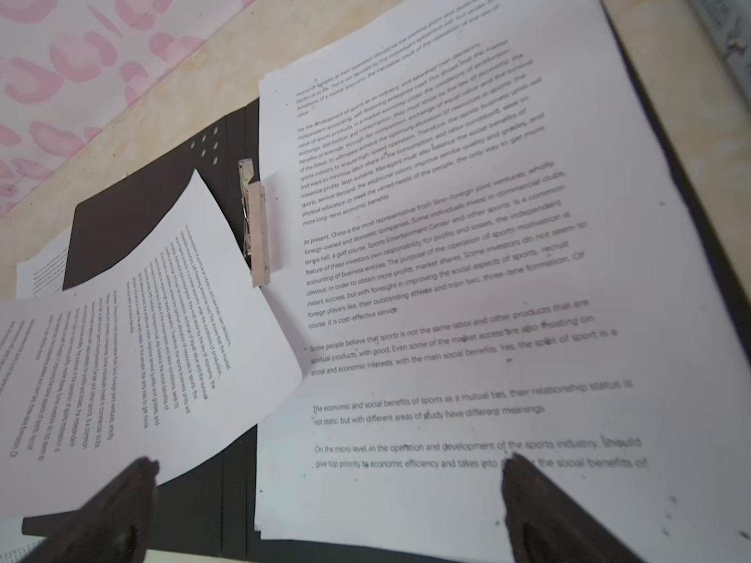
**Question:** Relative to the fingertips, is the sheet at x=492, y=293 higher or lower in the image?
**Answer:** higher

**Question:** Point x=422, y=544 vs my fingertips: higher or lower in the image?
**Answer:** lower

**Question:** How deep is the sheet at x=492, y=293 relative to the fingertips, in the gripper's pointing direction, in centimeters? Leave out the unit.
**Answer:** 8.4

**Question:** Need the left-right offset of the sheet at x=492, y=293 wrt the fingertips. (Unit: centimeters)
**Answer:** right by 8.1

